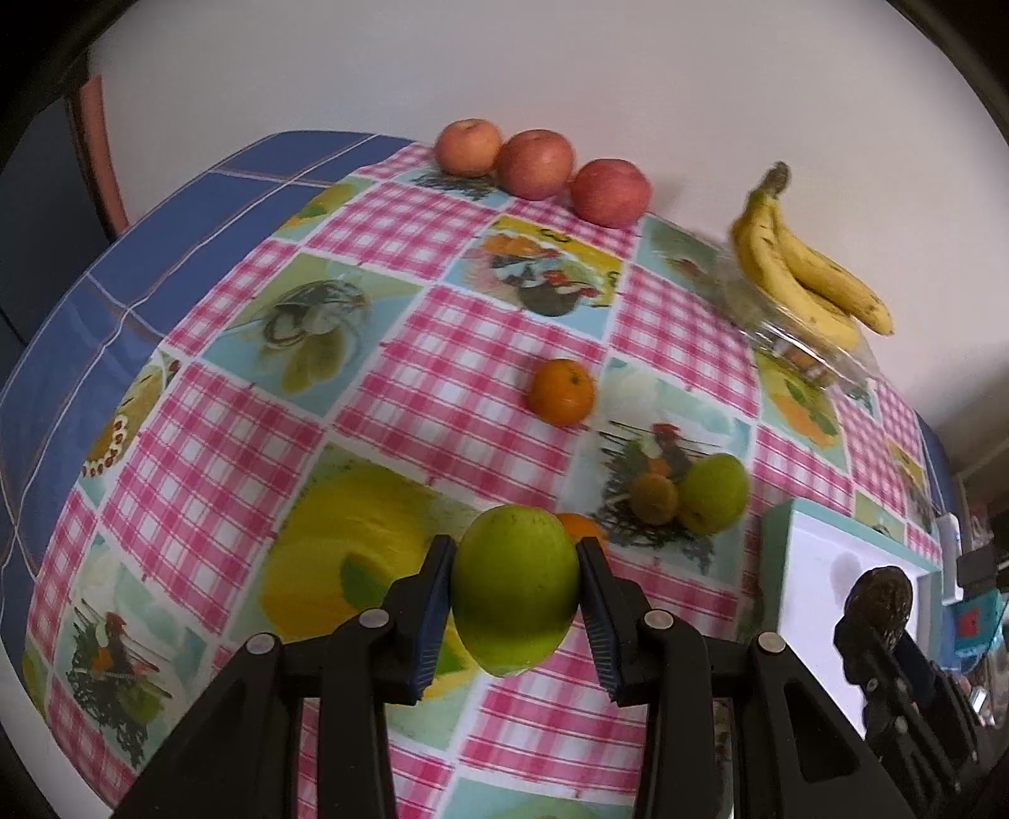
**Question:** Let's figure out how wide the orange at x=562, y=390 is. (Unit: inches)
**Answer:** Around 1.3 in, I'd say.

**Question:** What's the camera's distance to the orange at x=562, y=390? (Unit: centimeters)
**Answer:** 19.0 cm, roughly.

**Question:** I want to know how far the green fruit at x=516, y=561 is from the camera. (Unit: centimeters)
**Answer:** Maybe 9.4 cm.

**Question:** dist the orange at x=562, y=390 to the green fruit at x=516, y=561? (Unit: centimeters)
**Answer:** Around 11.4 cm.

